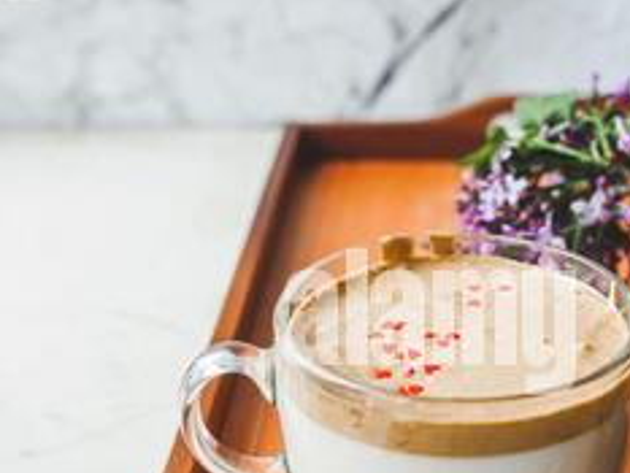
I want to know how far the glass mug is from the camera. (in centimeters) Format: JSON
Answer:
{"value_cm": 52.8}
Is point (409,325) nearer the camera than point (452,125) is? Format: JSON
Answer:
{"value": true}
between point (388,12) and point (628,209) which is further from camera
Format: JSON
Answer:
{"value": "point (388,12)"}
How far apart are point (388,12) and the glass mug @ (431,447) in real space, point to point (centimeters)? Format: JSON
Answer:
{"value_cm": 44.8}
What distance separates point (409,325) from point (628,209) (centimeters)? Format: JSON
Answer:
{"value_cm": 12.9}
